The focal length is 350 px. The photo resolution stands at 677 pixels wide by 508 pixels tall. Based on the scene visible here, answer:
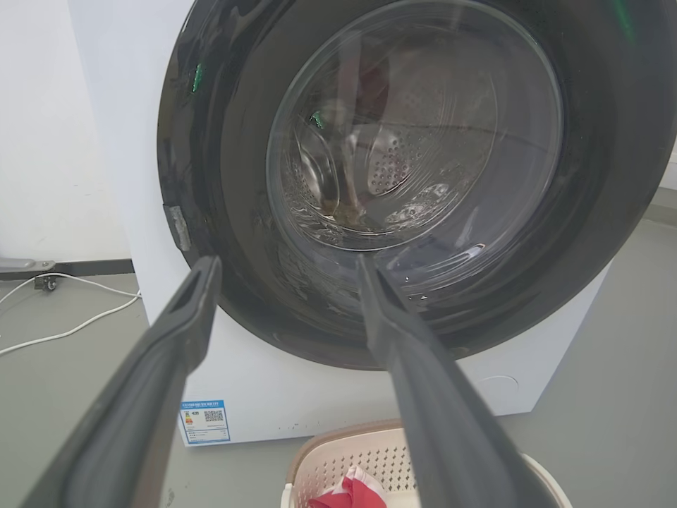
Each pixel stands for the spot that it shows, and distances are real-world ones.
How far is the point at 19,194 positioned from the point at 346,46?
1.016m

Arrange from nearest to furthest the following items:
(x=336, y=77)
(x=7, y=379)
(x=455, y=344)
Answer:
1. (x=336, y=77)
2. (x=455, y=344)
3. (x=7, y=379)

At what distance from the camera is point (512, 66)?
0.351 metres

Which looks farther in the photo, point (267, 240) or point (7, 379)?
point (7, 379)

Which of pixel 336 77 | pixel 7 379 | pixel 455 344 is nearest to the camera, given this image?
pixel 336 77

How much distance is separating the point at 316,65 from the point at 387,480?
57.0cm

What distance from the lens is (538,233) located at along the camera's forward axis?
43.0 cm

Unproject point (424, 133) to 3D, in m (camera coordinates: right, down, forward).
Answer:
(0.100, -0.142, 0.418)

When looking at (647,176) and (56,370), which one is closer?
(647,176)

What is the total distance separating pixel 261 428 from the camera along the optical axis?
0.563 metres

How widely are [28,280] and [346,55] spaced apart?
117.7 centimetres

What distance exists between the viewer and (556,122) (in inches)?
14.68

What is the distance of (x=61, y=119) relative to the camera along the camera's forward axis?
75.3 cm

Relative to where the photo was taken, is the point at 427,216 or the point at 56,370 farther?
the point at 56,370

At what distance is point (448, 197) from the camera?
0.465m

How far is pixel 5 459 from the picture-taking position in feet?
1.749

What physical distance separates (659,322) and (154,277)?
115.7 centimetres

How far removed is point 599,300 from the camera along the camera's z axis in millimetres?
995

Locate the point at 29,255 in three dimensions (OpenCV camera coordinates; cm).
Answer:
(-93.3, 0.7, 92.7)

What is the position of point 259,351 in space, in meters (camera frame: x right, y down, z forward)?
(-0.108, 0.134, 0.472)

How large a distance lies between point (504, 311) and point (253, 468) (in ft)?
1.522

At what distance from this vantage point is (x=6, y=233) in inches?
34.51

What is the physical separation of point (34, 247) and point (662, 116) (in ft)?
4.416
